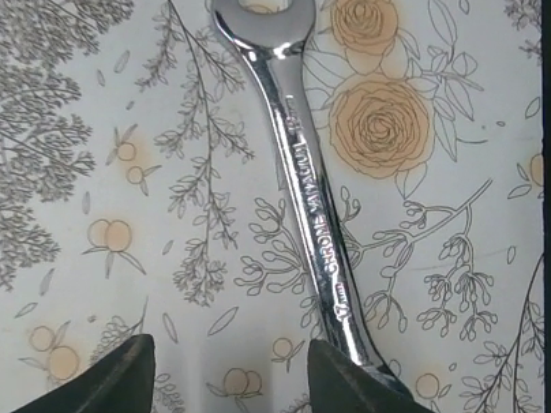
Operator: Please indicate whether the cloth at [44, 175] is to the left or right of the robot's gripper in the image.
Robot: Left
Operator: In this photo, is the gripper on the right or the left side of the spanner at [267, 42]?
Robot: Left
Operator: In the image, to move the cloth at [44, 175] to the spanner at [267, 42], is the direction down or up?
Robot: Up
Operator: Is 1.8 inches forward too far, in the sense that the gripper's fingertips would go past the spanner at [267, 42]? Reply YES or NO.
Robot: NO
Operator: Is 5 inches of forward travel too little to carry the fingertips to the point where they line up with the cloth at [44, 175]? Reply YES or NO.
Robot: NO
